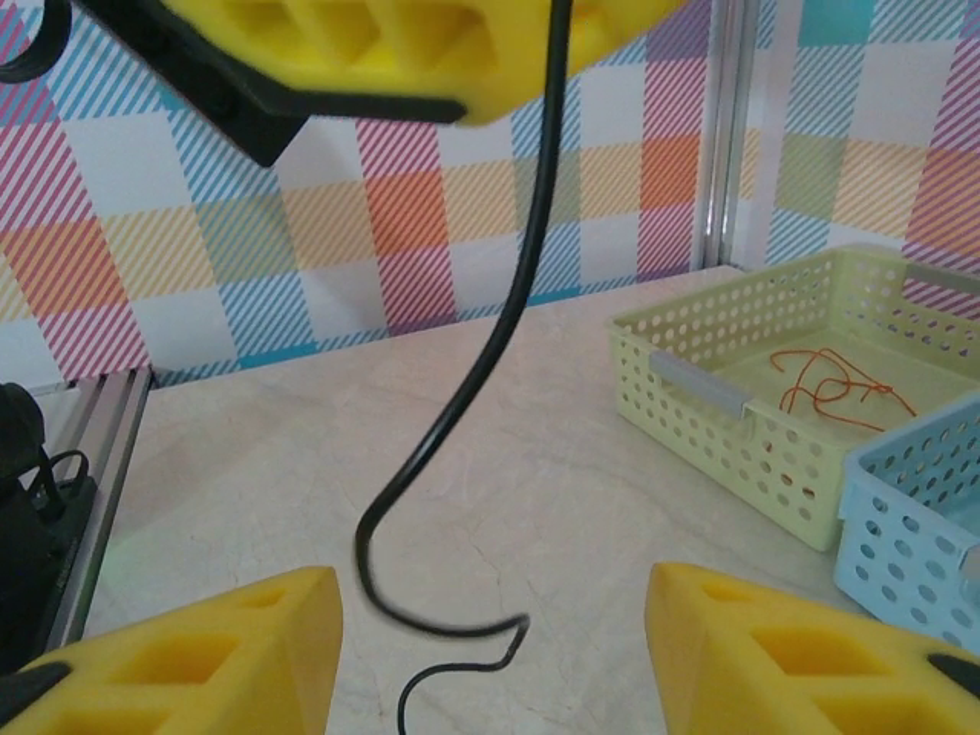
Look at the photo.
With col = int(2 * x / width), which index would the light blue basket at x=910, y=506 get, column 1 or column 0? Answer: column 1
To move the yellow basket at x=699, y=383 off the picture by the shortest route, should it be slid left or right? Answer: right
